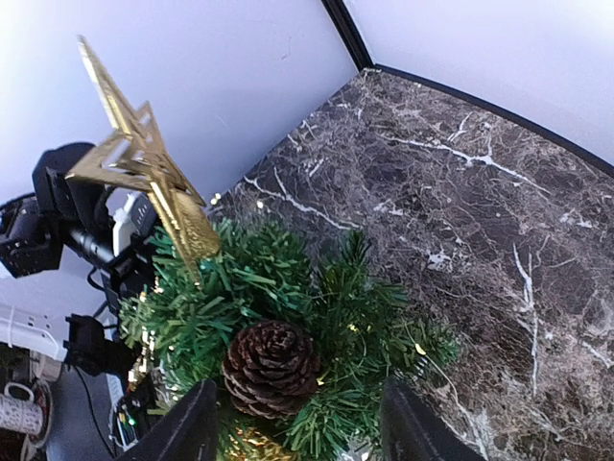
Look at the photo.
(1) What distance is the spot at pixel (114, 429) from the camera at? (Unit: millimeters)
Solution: 471 mm.
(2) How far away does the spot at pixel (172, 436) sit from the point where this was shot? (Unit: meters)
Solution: 0.060 m.
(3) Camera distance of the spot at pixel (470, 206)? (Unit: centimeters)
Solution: 37.6 cm.
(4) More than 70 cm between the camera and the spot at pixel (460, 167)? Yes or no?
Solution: No.
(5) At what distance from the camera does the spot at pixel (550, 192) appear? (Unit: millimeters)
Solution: 323 mm.
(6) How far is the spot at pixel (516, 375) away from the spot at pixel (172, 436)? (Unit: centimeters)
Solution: 33.3 cm.
